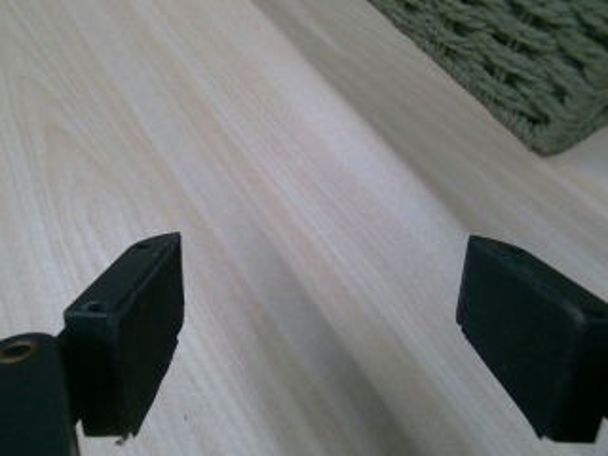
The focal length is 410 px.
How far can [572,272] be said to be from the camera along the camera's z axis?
14.1 cm

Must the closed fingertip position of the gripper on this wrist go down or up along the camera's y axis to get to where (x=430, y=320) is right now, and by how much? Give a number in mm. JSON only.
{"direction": "down", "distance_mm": 24}

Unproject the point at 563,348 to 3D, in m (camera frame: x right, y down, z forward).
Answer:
(0.041, 0.019, 0.068)

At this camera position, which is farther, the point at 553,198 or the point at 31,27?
the point at 31,27

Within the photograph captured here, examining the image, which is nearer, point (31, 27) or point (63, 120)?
point (63, 120)

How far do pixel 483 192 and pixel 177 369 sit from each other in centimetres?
12.7

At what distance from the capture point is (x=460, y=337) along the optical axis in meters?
0.136

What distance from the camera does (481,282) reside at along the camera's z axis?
9.1 cm

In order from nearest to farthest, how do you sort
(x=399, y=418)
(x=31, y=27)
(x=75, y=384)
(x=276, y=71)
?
(x=75, y=384) → (x=399, y=418) → (x=276, y=71) → (x=31, y=27)

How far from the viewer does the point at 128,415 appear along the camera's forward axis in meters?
0.068

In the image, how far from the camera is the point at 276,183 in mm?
165

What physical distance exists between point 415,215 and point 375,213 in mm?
14

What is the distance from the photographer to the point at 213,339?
0.470 feet

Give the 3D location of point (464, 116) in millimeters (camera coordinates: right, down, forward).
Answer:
(64, -45, 169)

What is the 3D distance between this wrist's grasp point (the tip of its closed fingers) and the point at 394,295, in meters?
0.045

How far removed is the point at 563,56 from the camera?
0.131 metres

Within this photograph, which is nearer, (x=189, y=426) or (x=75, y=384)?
(x=75, y=384)

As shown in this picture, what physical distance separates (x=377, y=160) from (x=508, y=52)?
0.057m

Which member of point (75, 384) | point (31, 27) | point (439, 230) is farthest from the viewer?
point (31, 27)

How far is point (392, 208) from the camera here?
6.15 inches

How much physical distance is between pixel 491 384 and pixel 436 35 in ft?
0.441

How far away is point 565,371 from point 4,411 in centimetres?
8.2

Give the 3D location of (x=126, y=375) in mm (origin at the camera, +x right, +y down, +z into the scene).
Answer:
(-29, 24, 66)

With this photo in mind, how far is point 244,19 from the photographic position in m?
0.203

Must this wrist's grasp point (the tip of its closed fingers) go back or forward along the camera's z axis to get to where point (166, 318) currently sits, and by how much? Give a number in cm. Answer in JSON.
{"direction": "back", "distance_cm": 3.0}

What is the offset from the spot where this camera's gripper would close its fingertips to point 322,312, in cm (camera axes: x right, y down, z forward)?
(0.4, 2.3, 3.1)
